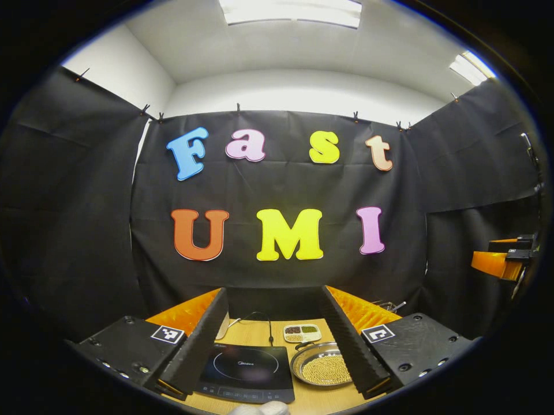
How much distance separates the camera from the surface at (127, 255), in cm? 69.0 centimetres.
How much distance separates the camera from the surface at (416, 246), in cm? 84.2 centimetres.
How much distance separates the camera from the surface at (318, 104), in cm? 126.8 centimetres.
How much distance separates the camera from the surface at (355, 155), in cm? 97.6 centimetres.
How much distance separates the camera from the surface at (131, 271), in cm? 68.5 centimetres.
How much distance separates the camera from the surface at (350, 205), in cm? 93.2 centimetres.
